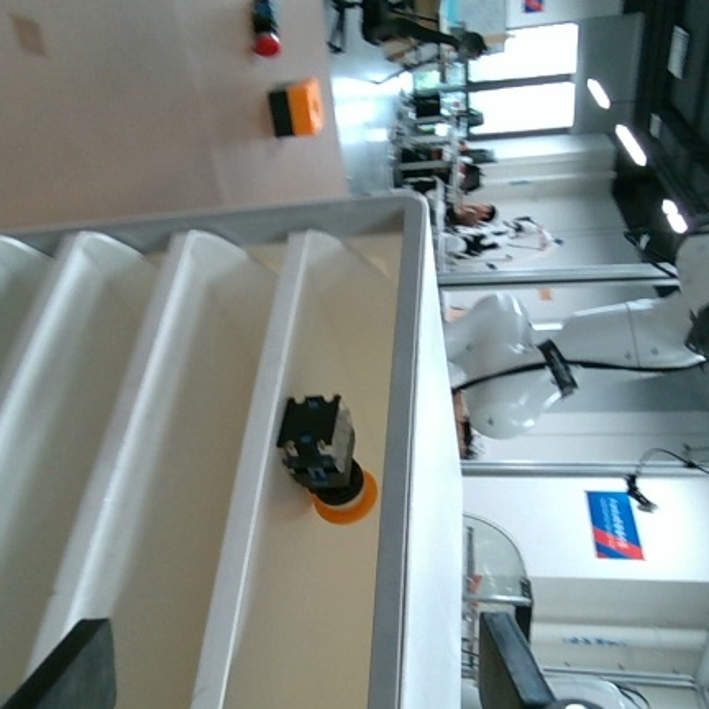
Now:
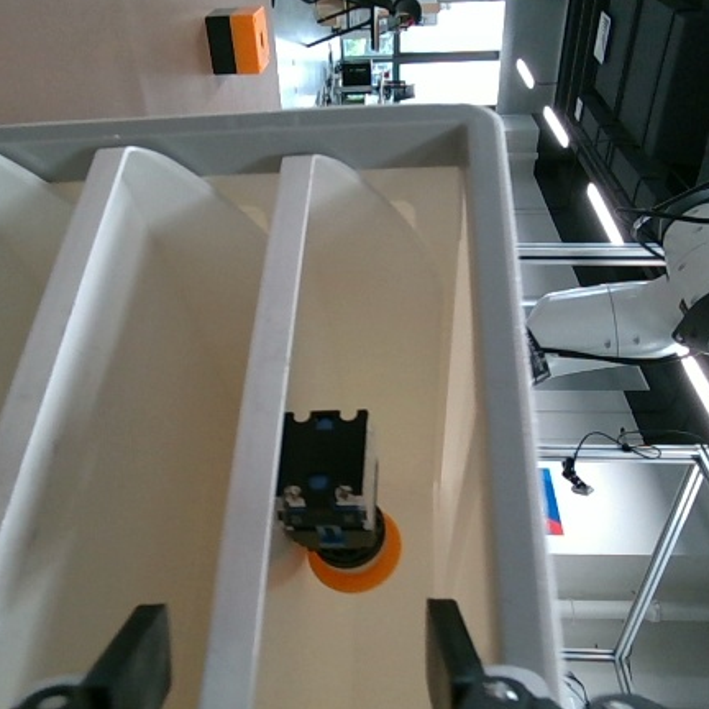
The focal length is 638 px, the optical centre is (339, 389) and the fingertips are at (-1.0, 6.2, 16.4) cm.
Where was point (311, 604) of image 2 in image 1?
[312, 531]
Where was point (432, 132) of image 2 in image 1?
[384, 213]
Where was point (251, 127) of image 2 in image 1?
[271, 214]
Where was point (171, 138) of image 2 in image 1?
[220, 224]
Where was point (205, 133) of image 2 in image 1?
[242, 219]
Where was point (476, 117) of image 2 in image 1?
[410, 203]
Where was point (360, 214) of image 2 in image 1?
[345, 267]
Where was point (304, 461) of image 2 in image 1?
[297, 426]
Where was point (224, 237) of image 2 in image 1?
[256, 285]
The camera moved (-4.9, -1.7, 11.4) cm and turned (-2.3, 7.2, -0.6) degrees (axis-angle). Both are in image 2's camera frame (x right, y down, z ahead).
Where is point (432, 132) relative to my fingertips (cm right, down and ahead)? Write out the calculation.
Match in image 1: (384, 213)
Lens distortion: small
Corrected for the turn = (384, 213) rotated by (2.3, -7.2, 0.6) degrees = (306, 185)
Disparity in x = 306 - 432 = -126 px
Pixels from centre = 306 - 339 = -33 px
Depth = (focal length × move right - pixels from centre × move ahead) / disparity = (638 × (-4.9) - (-33) × 11.4) / (-126) = (-3126.2 - (-376.2)) / (-126) = -2750 / (-126) = 21.8 cm
Right of the camera = (x - centre x) × depth / focal length = (432 - 339) × 21.8 / 638 = 3.2 cm
Down from the camera = (y - centre y) × depth / focal length = (132 - 389) × 21.8 / 638 = -8.8 cm
From the fingertips = (right, down, depth) - fingertips = (3.2, -8.8, 21.8) - (-1.0, 6.2, 16.4) = (4.2, -15.0, 5.4) cm
Would the fingertips close on that exact spot? no
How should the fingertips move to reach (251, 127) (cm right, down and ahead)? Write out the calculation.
Match in image 1: (271, 214)
Lens distortion: small
Corrected for the turn = (271, 214) rotated by (2.3, -7.2, 0.6) degrees = (189, 181)
Disparity in x = 189 - 251 = -62 px
Pixels from centre = 189 - 339 = -150 px
Depth = (focal length × move right - pixels from centre × move ahead) / disparity = (638 × (-4.9) - (-150) × 11.4) / (-62) = (-3126.2 - (-1710)) / (-62) = -1416.2 / (-62) = 22.8 cm
Right of the camera = (x - centre x) × depth / focal length = (251 - 339) × 22.8 / 638 = -3.1 cm
Down from the camera = (y - centre y) × depth / focal length = (127 - 389) × 22.8 / 638 = -9.4 cm
From the fingertips = (right, down, depth) - fingertips = (-3.1, -9.4, 22.8) - (-1.0, 6.2, 16.4) = (-2.1, -15.6, 6.4) cm
Would the fingertips close on that exact spot? no
